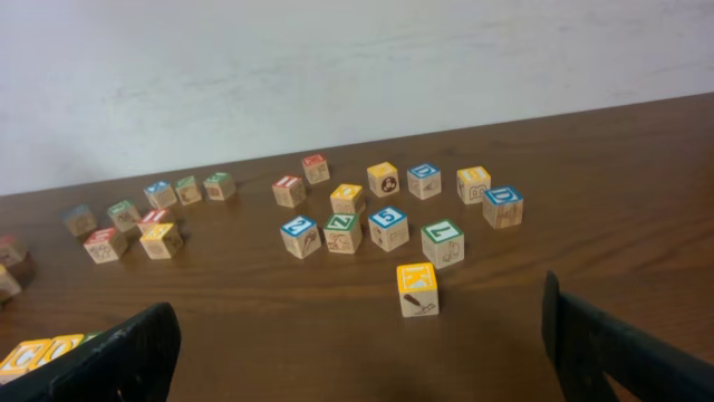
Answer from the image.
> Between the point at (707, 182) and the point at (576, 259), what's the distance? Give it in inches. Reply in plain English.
Around 7.9 inches, point to point.
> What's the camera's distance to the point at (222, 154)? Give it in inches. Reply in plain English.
Roughly 25.4 inches from the viewpoint.
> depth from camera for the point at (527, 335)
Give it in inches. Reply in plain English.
It's roughly 10.6 inches from the lens.
